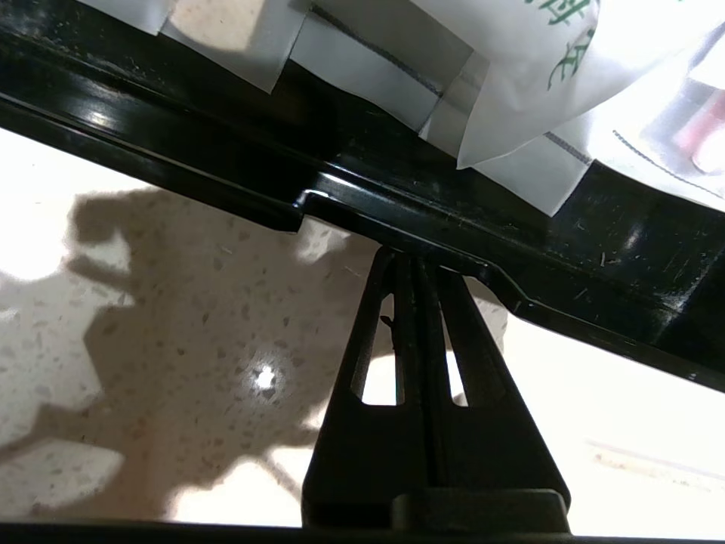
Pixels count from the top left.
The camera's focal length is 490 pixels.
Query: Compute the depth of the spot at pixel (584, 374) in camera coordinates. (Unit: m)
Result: Its depth is about 0.176 m.
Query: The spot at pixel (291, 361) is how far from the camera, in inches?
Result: The depth is 6.2 in.
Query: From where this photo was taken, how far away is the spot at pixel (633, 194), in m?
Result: Around 0.136 m.
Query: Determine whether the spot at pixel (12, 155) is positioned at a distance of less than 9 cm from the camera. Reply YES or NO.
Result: NO
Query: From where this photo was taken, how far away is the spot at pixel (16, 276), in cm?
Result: Depth: 13.8 cm.
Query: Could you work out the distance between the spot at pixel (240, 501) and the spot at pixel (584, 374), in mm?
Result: Just about 134 mm.
